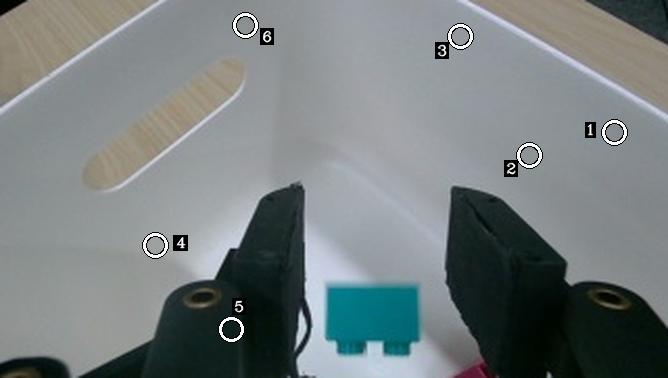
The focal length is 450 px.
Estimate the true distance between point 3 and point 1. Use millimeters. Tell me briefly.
~59 mm
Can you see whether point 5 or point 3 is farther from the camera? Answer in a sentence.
Point 3 lies farther out.
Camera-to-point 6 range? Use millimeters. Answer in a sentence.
I'd say 188 mm.
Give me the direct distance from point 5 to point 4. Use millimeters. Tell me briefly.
Close to 190 mm.
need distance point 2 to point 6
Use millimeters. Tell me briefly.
roughly 126 mm
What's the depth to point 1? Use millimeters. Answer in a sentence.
It's about 138 mm away.
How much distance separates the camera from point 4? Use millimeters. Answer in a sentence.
It's 236 mm away.
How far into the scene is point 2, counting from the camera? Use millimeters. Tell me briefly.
Close to 174 mm.
